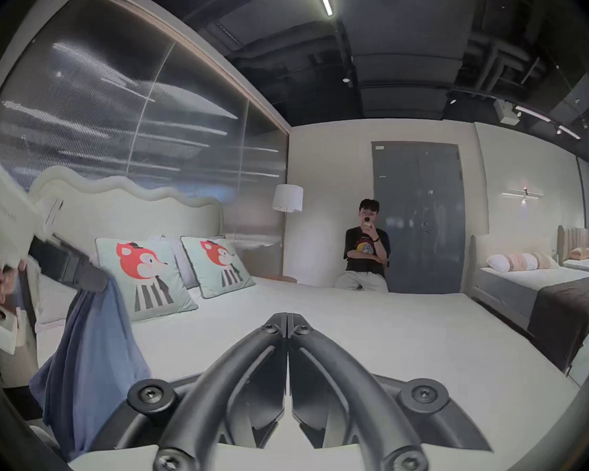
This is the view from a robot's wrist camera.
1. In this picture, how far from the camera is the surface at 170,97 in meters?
1.07
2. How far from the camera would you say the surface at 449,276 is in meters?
2.21
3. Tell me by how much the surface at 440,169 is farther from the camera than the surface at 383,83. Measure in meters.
0.43
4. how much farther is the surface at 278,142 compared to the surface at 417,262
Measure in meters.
0.42
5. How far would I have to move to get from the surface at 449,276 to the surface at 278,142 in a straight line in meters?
3.28
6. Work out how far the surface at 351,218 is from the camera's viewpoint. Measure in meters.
2.76
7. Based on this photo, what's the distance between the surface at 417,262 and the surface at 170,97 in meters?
3.36
